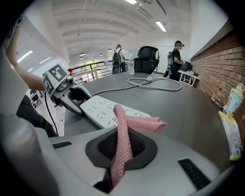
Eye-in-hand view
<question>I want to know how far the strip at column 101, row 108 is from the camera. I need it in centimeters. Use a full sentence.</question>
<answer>The distance between the lens and the strip at column 101, row 108 is 16.9 cm.</answer>
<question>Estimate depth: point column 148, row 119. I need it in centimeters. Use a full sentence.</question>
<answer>Point column 148, row 119 sits 12.6 cm from the camera.</answer>
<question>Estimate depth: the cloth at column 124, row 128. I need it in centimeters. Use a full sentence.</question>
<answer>The cloth at column 124, row 128 is at a depth of 8.6 cm.</answer>
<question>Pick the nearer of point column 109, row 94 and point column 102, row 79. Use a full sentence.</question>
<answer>Checking point column 109, row 94 against point column 102, row 79, the one with less depth is point column 109, row 94.</answer>
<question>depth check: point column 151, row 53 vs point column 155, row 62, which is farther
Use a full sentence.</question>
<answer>Between point column 151, row 53 and point column 155, row 62, the one lying at greater depth is point column 155, row 62.</answer>
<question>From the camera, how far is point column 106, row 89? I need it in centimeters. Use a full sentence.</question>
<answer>In this image, the depth of point column 106, row 89 is roughly 34.5 cm.</answer>
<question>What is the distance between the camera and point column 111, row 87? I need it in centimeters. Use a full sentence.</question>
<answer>In camera coordinates, point column 111, row 87 has a depth of 37.0 cm.</answer>
